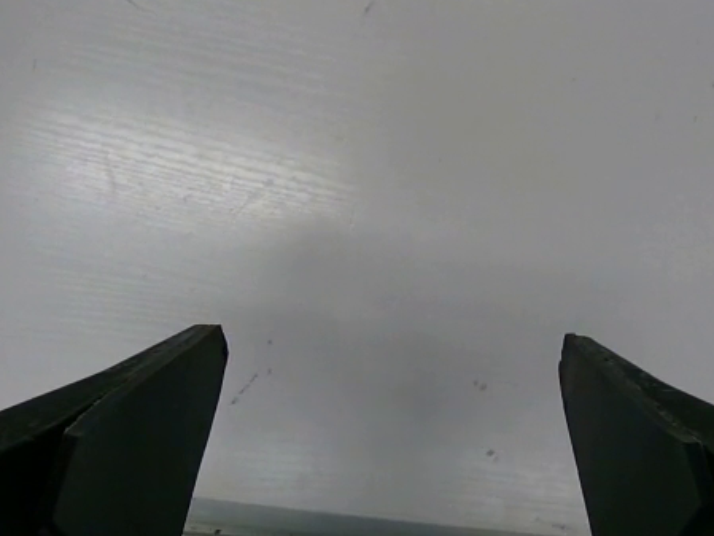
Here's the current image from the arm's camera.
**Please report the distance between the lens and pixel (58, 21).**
Pixel (58, 21) sits about 316 mm away.

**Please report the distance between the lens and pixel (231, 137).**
Pixel (231, 137) sits about 326 mm away.

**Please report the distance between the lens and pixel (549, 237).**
Pixel (549, 237) sits about 344 mm away.

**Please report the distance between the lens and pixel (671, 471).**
Pixel (671, 471) sits about 80 mm away.

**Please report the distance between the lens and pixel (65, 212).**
Pixel (65, 212) sits about 323 mm away.

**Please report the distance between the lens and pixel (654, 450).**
Pixel (654, 450) sits about 86 mm away.

